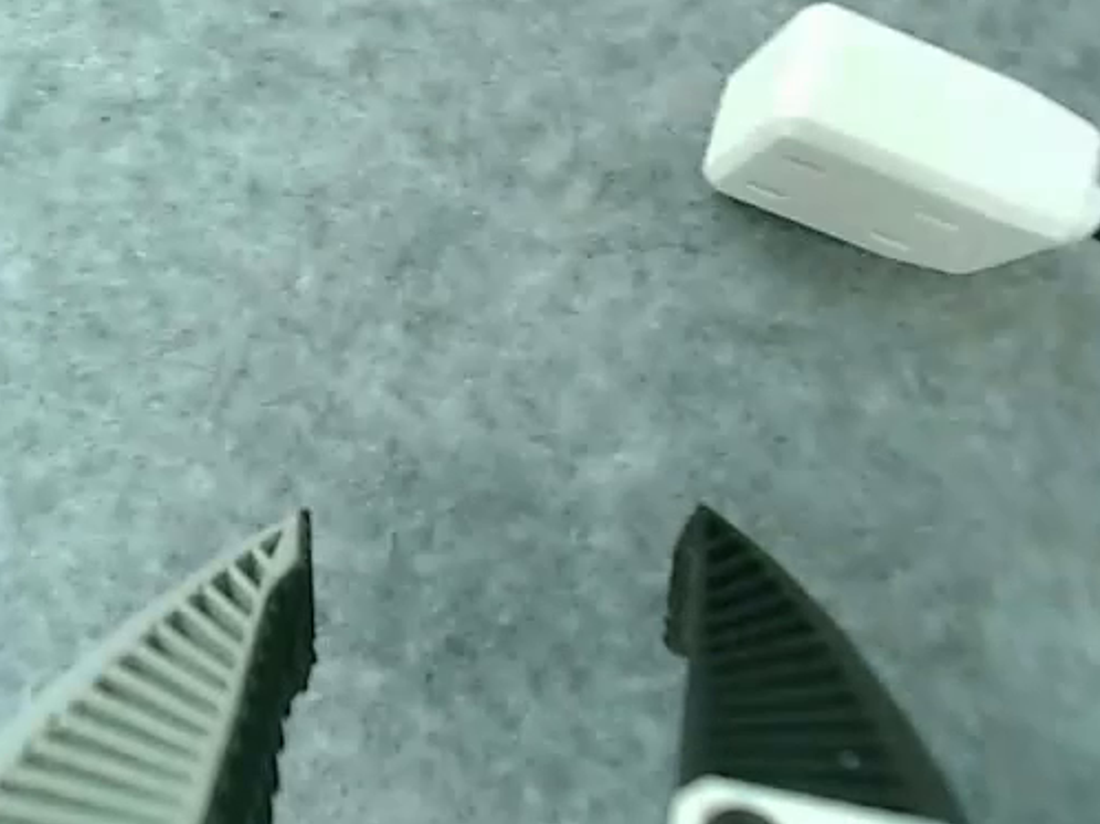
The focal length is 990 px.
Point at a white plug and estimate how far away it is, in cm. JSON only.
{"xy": [864, 133], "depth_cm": 14.0}
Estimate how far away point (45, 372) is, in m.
0.162
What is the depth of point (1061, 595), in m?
0.160
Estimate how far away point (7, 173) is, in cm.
16.7
